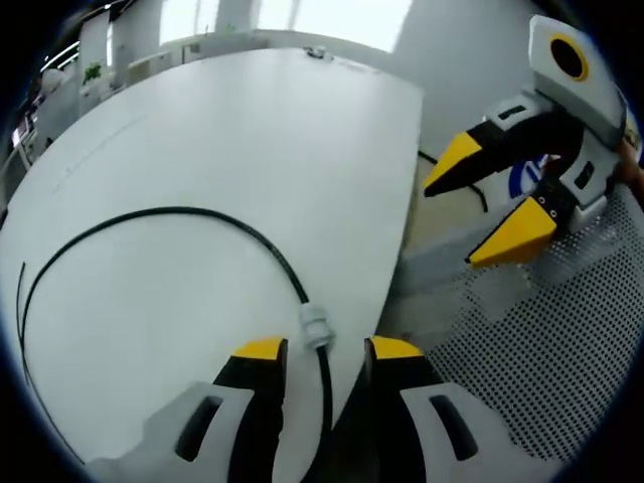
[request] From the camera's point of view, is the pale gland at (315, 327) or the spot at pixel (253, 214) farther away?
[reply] The spot at pixel (253, 214) lies farther out.
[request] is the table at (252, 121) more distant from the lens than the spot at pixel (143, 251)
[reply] yep
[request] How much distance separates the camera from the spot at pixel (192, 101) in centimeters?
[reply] It's 32.6 cm away.
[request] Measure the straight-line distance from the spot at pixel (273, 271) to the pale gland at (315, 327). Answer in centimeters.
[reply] About 5.9 cm apart.
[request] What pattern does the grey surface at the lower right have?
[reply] It is covered in a regular pattern of small dark holes or dots.
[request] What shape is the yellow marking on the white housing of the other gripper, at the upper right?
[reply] Ring
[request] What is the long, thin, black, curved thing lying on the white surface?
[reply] A black cable
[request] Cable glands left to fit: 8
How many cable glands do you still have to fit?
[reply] 8 cable glands
